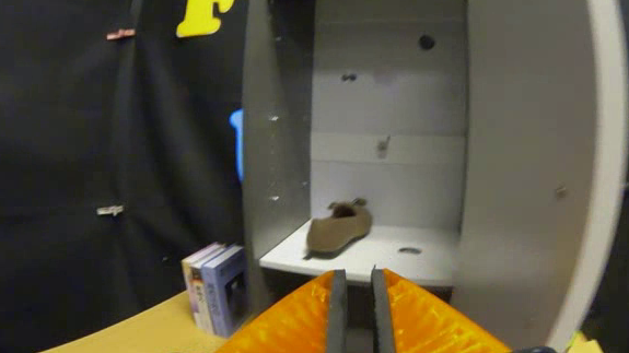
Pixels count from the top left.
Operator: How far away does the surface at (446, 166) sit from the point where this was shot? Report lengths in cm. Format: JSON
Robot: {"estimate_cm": 72.0}
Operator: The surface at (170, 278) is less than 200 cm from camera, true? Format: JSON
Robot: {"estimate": true}
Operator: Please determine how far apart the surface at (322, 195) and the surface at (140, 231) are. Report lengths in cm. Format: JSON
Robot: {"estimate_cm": 73.0}
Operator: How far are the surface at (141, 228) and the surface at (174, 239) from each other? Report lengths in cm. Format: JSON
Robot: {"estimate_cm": 12.8}
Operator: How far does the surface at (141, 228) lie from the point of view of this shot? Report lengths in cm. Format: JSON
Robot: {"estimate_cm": 114.8}
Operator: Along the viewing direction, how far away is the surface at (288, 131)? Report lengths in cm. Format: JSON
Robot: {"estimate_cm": 67.0}
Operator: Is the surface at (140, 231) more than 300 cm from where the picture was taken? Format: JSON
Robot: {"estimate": false}
